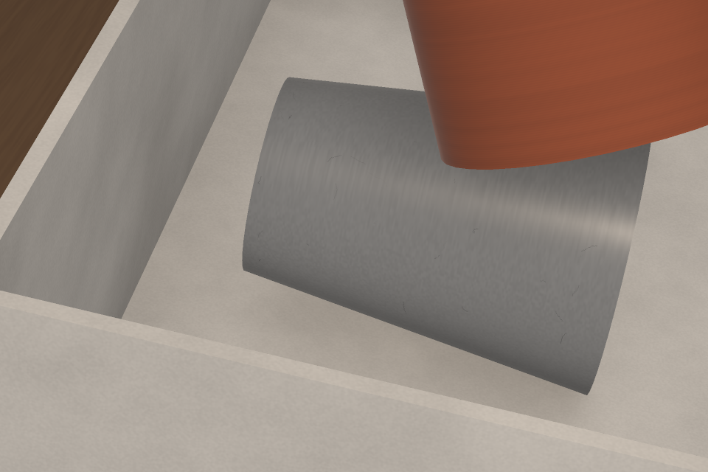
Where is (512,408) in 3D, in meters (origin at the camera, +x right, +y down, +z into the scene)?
(0.046, 0.050, 0.593)

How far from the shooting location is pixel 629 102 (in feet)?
1.603

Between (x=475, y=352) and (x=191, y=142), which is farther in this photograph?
(x=191, y=142)

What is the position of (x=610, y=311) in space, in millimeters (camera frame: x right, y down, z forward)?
(69, 20, 552)

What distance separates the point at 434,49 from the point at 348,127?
0.064 metres

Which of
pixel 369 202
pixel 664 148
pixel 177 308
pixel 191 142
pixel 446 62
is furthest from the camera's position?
pixel 664 148

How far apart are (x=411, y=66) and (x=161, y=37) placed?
0.646ft

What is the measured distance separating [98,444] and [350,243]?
0.508 feet

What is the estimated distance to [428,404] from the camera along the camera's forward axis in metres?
0.405

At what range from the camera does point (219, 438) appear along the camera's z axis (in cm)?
41.9

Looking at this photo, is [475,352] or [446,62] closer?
[446,62]

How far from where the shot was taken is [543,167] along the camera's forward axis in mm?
558

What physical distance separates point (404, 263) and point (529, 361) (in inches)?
1.80

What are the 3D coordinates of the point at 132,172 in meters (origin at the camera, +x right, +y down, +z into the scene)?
(-0.061, -0.017, 0.562)

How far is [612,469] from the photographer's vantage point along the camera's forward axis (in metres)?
0.405

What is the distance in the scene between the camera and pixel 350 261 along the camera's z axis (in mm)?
568

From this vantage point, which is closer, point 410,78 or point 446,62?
point 446,62

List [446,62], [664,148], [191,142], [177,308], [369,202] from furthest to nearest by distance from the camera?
[664,148] → [191,142] → [177,308] → [369,202] → [446,62]

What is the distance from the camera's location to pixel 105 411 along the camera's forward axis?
0.421m

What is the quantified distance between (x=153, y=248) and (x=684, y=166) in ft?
0.651

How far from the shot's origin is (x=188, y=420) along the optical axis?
1.371ft

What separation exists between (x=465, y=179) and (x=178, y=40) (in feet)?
0.309

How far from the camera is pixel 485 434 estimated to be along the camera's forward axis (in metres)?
0.406
